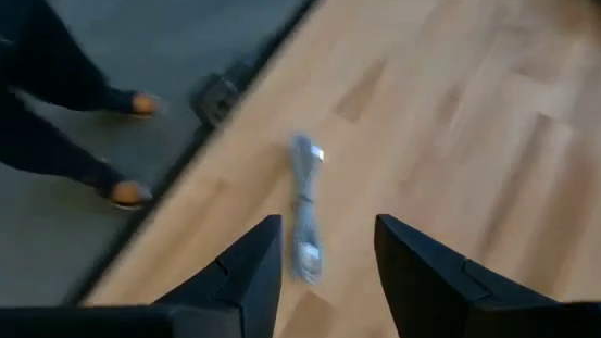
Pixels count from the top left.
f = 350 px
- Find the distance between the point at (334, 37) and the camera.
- 47.0cm
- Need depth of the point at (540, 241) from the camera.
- 37.1cm
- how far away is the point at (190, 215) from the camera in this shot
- 39.1cm
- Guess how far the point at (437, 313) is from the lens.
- 6.8cm
